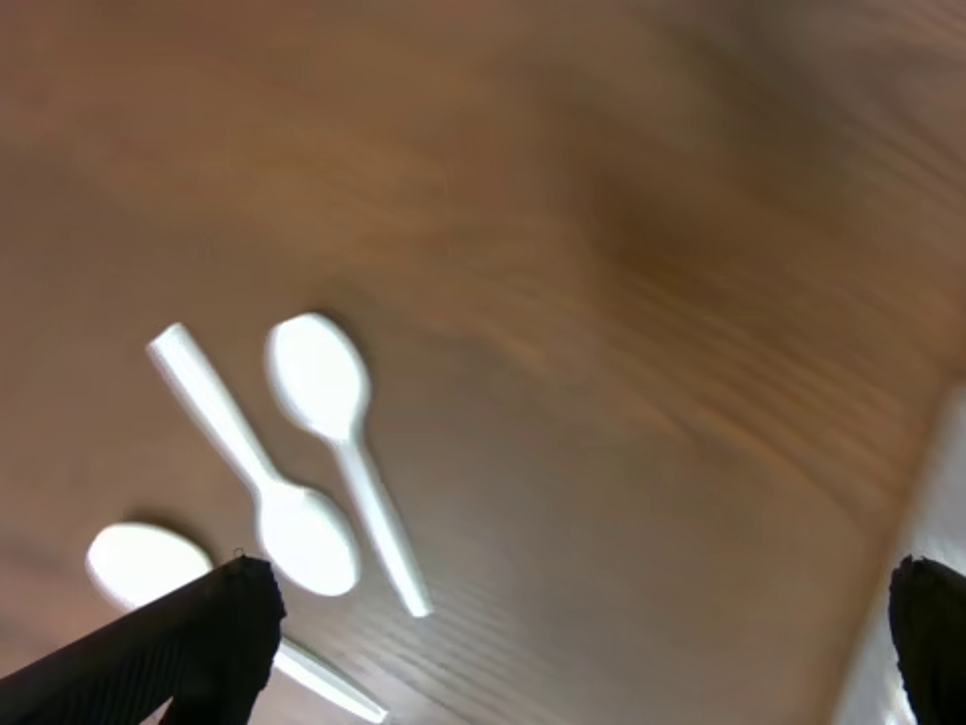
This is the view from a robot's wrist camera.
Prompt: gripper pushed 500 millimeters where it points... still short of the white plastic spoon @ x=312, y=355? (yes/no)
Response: no

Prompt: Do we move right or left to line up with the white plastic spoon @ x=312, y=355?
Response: left

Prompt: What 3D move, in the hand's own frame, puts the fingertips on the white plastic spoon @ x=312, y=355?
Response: left 141 millimeters, then down 77 millimeters, then forward 244 millimeters

